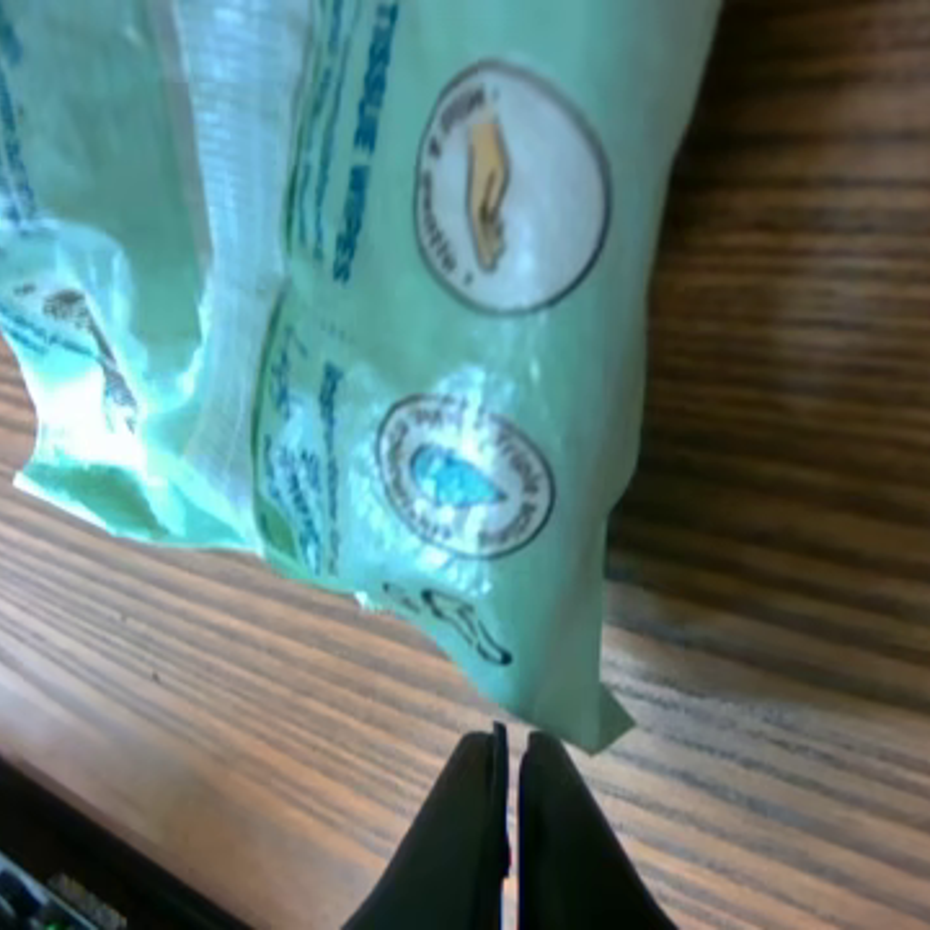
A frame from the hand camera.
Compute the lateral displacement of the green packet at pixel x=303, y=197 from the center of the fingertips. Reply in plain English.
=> Measured left/right from the fingertips, the green packet at pixel x=303, y=197 sits 0.6 in to the left.
